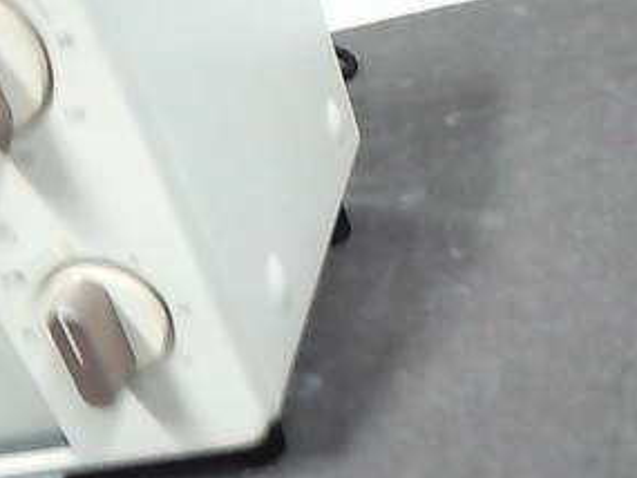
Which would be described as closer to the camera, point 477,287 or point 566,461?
point 566,461

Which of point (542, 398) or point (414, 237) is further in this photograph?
point (414, 237)

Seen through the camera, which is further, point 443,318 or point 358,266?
point 358,266

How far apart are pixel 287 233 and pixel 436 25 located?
1.232ft

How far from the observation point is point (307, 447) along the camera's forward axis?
33.6 cm

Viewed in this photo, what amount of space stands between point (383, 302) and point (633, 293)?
0.326 feet

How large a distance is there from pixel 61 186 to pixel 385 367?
145 millimetres

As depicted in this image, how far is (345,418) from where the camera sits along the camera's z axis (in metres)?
0.34

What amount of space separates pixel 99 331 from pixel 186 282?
26mm

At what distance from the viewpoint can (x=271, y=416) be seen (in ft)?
0.99

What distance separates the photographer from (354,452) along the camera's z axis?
32.6 cm

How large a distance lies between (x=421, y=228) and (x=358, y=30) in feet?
1.01

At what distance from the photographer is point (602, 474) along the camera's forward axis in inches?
11.11

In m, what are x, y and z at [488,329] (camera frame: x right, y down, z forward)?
(0.062, 0.033, 0.363)

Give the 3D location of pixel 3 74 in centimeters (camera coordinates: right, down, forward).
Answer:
(-7.3, -3.8, 24.8)

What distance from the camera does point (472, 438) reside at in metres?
0.31

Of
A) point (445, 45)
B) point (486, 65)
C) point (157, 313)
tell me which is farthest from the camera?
point (445, 45)

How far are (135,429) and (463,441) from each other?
0.10 metres

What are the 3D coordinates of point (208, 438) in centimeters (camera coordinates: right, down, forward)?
(-3.3, 6.0, 30.2)

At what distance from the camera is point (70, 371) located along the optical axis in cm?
27.0

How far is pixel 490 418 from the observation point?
1.048ft

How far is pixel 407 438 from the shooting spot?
0.32 metres

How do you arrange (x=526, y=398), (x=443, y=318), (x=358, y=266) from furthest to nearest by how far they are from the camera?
1. (x=358, y=266)
2. (x=443, y=318)
3. (x=526, y=398)
